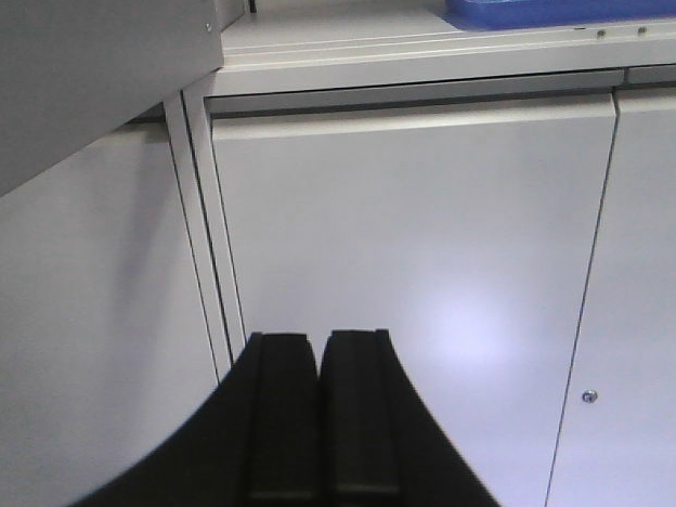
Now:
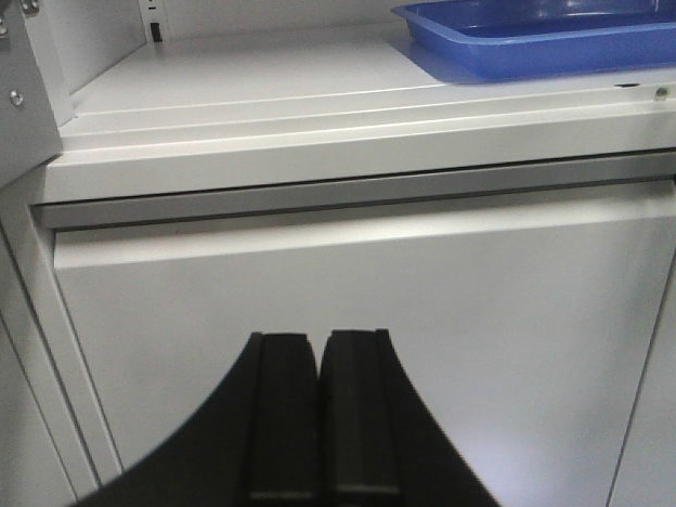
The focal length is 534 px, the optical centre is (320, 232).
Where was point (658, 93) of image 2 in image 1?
[598, 34]
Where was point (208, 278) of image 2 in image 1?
[305, 151]
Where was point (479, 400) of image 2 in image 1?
[479, 248]
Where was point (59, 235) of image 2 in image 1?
[215, 121]
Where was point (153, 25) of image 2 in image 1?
[250, 0]
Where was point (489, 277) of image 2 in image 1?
[486, 156]
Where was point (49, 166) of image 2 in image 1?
[218, 72]
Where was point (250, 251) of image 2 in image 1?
[332, 134]
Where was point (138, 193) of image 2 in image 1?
[268, 91]
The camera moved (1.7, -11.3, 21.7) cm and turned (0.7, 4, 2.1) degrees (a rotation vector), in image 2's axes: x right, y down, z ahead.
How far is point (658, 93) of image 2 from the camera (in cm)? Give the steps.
In image 1: (598, 34)
Lens distortion: small
Without the rotation = (598, 34) rotated by (-0.7, -4, -2.1) degrees = (544, 39)
Shift in x = 544 - 658 = -114 px
Pixels from centre = 544 - 320 = 224 px
Depth = (focal length * move right - pixels from centre * move ahead) / shift = (534 * 1.7 - 224 * 21.7) / (-114) = (907.8 - 4860.8) / (-114) = -3953 / (-114) = 34.7 cm
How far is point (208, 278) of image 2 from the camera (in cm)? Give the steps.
In image 1: (305, 151)
Lens distortion: small
Without the rotation = (305, 151) rotated by (-0.7, -4, -2.1) degrees = (265, 159)
Shift in y = 159 - 278 = -119 px
Pixels from centre = 159 - 232 = -73 px
Depth = (focal length * move down - pixels from centre * move ahead) / shift = (534 * (-11.3) - (-73) * 21.7) / (-119) = (-6034.2 - (-1584.1)) / (-119) = -4450.1 / (-119) = 37.4 cm
